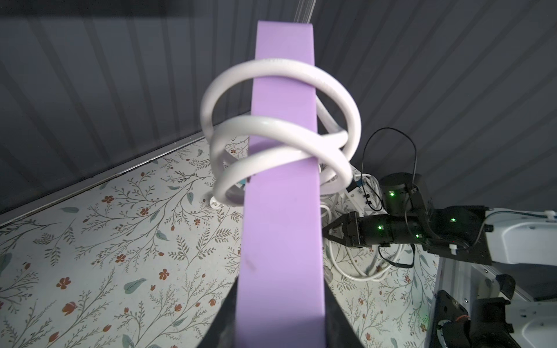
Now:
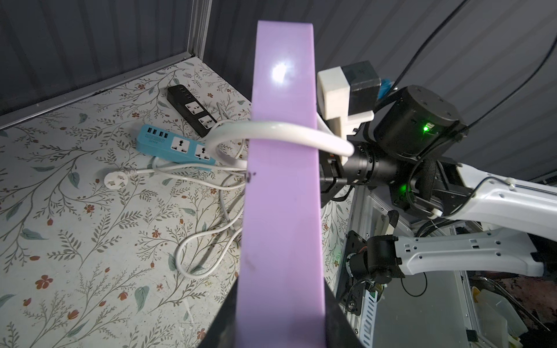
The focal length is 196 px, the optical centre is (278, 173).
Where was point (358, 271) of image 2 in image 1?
[457, 345]
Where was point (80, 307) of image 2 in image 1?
[183, 302]
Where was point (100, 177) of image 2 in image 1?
[206, 198]
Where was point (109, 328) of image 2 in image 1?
[200, 329]
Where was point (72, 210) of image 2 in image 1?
[186, 221]
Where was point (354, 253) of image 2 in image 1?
[448, 320]
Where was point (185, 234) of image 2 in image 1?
hidden
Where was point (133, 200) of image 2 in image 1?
[226, 219]
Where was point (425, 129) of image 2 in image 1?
moved
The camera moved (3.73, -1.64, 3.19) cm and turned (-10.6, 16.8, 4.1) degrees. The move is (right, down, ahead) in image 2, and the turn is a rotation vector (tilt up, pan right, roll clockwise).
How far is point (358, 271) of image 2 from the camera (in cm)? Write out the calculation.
Match in image 1: (457, 345)
Lens distortion: small, but non-square pixels can throw off triangulation
Depth by eye ~ 48.6 cm
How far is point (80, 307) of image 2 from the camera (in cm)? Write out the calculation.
Match in image 1: (183, 302)
Lens distortion: small, but non-square pixels can throw off triangulation
Depth by eye ~ 28.2 cm
